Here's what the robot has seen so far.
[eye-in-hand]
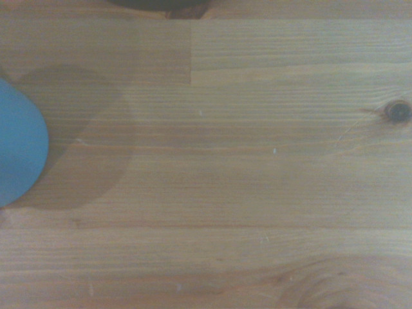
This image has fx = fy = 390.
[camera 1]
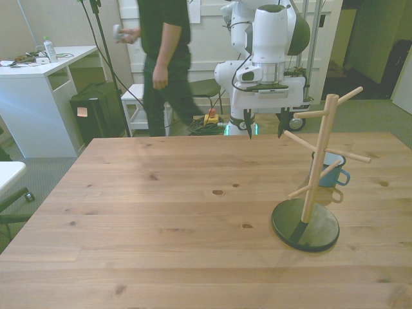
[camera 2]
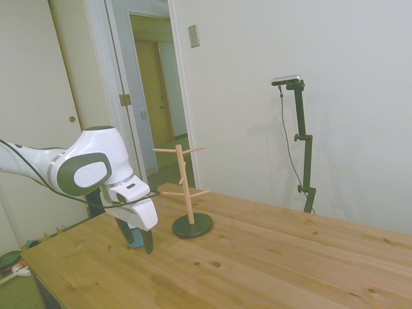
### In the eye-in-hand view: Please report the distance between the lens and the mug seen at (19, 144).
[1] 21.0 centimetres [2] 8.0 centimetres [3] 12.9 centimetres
[1]

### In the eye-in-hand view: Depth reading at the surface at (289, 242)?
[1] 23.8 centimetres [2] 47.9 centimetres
[1]

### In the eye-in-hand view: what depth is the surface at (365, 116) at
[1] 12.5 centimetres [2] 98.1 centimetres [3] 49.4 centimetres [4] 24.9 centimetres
[4]

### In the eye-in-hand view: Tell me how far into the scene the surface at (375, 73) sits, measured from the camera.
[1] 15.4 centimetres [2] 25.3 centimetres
[2]

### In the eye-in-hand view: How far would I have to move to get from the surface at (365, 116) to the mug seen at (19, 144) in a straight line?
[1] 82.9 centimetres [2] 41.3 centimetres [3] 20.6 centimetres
[3]

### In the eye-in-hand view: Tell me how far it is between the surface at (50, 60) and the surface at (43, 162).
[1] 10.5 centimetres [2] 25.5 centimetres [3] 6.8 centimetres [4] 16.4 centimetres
[3]

